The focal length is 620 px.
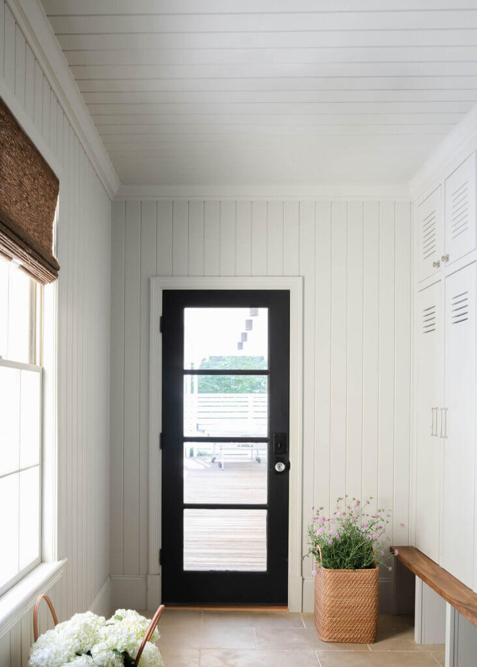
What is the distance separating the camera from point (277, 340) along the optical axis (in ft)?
12.9

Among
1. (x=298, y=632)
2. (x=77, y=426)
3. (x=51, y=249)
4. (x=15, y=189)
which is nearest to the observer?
(x=15, y=189)

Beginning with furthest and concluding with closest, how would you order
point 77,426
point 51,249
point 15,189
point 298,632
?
point 298,632, point 77,426, point 51,249, point 15,189

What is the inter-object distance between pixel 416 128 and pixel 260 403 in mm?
1834

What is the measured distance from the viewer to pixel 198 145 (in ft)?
10.8

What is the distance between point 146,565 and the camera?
3854 millimetres

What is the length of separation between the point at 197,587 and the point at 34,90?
2.97 meters

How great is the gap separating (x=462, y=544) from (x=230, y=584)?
5.05ft

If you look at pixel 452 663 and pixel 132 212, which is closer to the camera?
pixel 452 663

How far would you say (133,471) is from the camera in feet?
12.7

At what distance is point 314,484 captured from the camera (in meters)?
3.86

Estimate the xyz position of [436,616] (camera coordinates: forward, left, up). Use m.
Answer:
(3.37, -1.07, -1.53)

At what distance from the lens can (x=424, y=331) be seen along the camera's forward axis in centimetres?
366

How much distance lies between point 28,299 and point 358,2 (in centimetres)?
157

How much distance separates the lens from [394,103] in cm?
277

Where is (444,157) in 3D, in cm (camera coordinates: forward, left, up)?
(326, -108, 92)

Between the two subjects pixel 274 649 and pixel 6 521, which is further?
pixel 274 649

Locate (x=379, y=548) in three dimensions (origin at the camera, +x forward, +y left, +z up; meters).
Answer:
(3.81, -0.86, -1.31)

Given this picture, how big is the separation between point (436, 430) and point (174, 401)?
1.57 metres

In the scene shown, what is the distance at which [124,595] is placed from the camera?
382 cm

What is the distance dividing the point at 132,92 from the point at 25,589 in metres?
2.02

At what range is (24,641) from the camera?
6.77 ft
